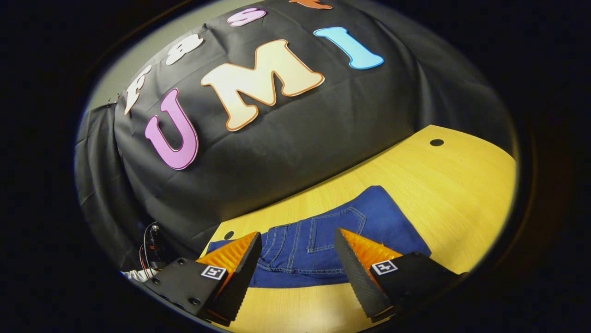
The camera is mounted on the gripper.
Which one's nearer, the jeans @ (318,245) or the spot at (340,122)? the jeans @ (318,245)
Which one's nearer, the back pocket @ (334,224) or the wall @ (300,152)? the back pocket
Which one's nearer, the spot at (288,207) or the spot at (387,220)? the spot at (387,220)
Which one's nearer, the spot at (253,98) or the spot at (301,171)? the spot at (253,98)
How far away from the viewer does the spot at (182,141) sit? 41.5cm
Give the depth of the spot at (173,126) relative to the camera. 38.4cm
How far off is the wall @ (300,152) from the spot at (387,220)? 35.1cm
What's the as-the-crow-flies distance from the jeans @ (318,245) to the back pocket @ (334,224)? 6.7cm
